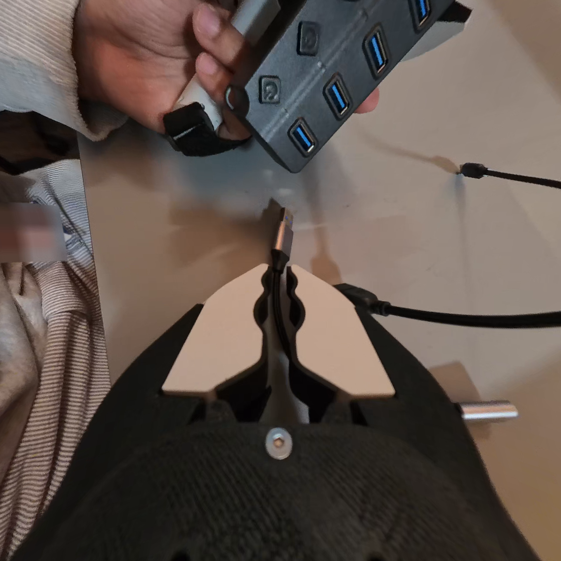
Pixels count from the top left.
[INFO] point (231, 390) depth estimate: 0.067 m
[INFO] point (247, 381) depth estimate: 0.069 m
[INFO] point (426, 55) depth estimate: 0.234 m
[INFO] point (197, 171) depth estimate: 0.169 m
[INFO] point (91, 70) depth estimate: 0.131 m
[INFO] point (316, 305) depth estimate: 0.097 m
